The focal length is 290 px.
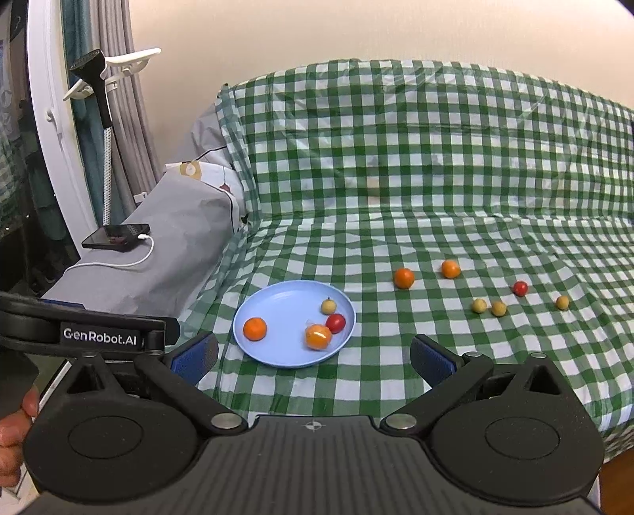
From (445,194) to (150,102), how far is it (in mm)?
1119

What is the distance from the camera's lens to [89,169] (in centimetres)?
79.3

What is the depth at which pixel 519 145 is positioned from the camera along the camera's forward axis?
637 mm

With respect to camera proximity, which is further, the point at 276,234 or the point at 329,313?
the point at 276,234

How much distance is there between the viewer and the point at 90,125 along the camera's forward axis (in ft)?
2.304

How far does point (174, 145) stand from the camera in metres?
1.015

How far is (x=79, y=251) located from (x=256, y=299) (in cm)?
96.0

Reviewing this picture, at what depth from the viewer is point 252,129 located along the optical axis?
2.443 ft

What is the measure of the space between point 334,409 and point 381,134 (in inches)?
25.69

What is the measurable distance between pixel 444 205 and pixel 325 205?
1.099 feet

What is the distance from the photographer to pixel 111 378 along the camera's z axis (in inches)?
2.58

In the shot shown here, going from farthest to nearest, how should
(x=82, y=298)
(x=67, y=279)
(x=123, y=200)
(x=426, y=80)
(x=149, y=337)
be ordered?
(x=123, y=200)
(x=426, y=80)
(x=67, y=279)
(x=82, y=298)
(x=149, y=337)

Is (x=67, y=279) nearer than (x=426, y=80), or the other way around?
(x=67, y=279)

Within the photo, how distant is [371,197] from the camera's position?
785mm

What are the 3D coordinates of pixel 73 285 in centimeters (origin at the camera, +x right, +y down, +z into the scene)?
(-38.0, 3.3, 35.5)

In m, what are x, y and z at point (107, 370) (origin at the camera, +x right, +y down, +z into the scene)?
(-0.062, 0.032, 0.069)

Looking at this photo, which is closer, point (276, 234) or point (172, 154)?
point (276, 234)

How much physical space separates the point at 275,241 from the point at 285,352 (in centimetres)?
33.8

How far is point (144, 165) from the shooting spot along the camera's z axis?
0.967 m

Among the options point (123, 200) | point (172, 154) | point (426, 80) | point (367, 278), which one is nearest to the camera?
point (367, 278)

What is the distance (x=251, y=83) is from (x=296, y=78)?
0.442 feet

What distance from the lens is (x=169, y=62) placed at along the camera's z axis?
2.704ft

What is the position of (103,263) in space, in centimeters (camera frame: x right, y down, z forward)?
(-34.3, -0.3, 39.5)
